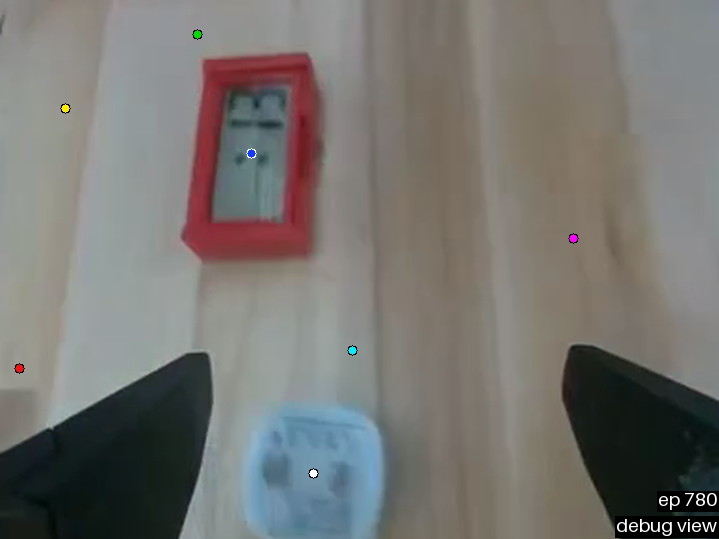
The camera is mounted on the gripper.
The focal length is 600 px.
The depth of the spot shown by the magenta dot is 17.2 cm.
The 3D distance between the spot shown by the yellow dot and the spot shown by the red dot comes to 9.2 cm.
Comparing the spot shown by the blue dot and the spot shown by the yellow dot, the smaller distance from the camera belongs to the spot shown by the blue dot.
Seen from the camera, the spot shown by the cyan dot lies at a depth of 17.0 cm.
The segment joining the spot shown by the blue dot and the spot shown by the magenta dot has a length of 9.7 cm.
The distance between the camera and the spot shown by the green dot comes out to 21.2 cm.
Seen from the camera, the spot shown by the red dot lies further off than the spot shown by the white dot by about 5.3 cm.
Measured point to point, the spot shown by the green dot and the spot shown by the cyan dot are 12.8 cm apart.
